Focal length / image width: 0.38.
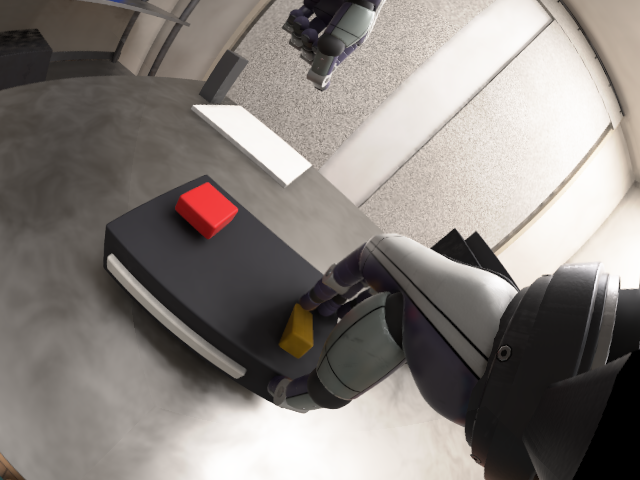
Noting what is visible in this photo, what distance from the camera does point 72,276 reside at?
0.409ft

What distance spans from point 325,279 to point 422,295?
0.321ft

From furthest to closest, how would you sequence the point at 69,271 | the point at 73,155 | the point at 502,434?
the point at 73,155 > the point at 69,271 > the point at 502,434

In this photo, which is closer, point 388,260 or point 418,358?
point 418,358

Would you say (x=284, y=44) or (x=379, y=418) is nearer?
(x=379, y=418)

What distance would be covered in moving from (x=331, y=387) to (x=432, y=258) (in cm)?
6.3

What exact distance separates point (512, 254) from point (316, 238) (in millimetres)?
1595

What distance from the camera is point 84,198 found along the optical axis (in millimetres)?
166

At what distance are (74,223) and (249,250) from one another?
0.179m

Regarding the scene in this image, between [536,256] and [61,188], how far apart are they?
2.150 m

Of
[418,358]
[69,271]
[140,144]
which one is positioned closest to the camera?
[418,358]

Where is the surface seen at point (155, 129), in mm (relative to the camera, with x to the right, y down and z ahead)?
(-269, -181, 310)

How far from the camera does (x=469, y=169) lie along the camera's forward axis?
3.571ft

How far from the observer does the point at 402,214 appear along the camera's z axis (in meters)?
1.282

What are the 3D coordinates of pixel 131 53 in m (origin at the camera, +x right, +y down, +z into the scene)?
(-1.315, -1.301, 0.988)

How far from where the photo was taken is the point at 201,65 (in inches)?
45.13

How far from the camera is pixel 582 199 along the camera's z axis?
1000 millimetres

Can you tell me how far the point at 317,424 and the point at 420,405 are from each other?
0.718 ft

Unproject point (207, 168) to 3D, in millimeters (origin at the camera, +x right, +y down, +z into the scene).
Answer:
(-177, -112, 347)

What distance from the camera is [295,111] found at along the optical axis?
1.137 meters

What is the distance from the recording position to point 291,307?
0.181 m

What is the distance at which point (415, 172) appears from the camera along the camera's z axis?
116.5 centimetres

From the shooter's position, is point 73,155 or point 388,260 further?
point 73,155
